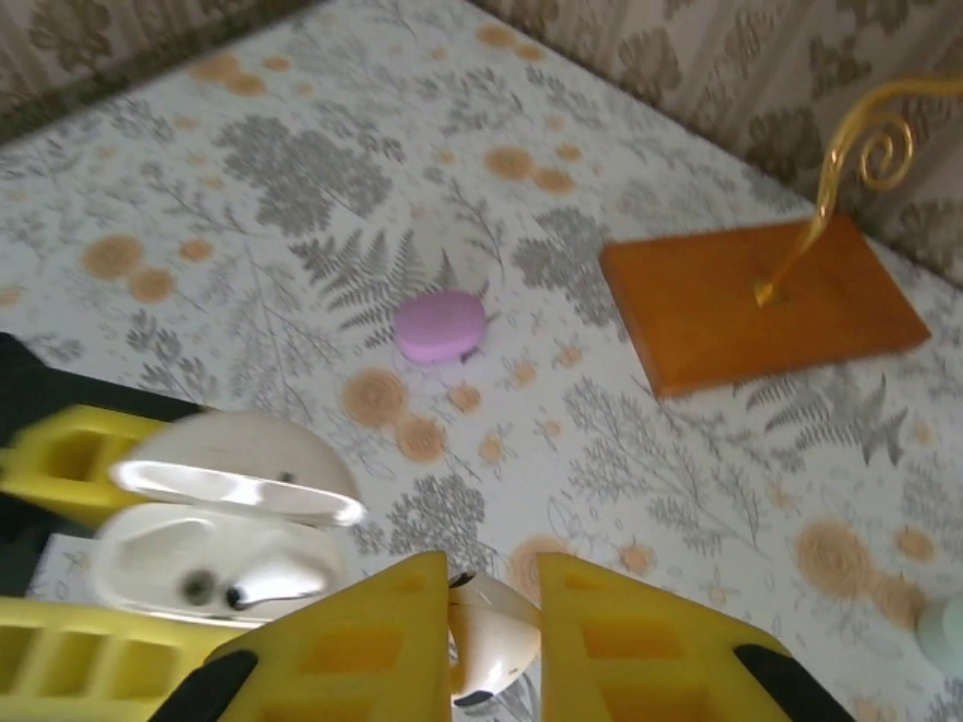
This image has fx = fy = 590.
Seen from the camera, the lilac pebble located at column 440, row 327 lies at a depth of 37.0 cm.
Seen from the camera, the white earbud located at column 489, row 644 lies at a depth of 9.3 cm.
To fit around the lilac pebble located at column 440, row 327, the fingers should spread 5.9 cm.
The straight-line distance between the lilac pebble located at column 440, row 327 and the white earbud located at column 489, row 644 is 28.7 cm.
